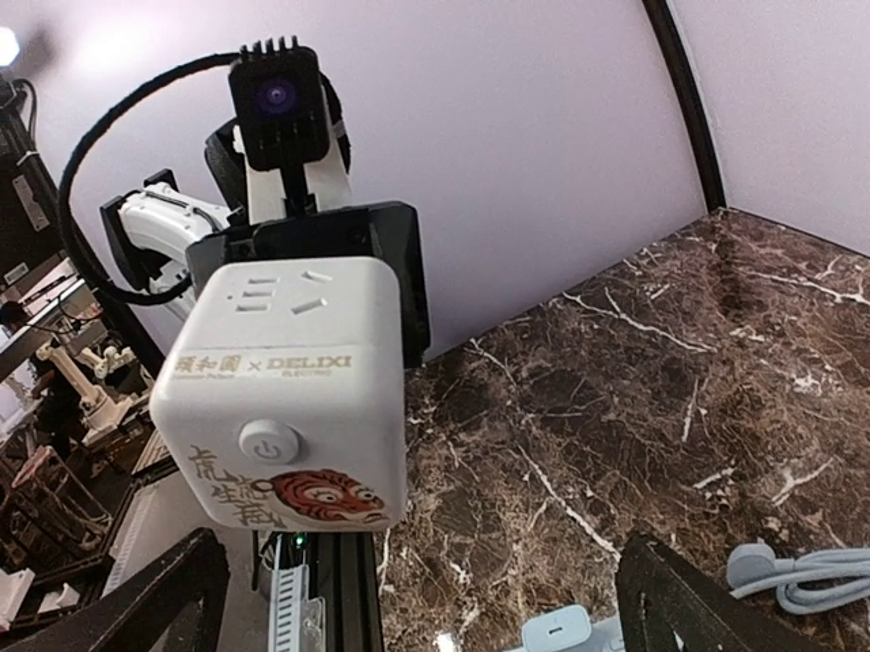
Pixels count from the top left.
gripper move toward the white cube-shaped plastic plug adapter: Left: 2.9 cm / up: 3.8 cm / forward: 1.2 cm.
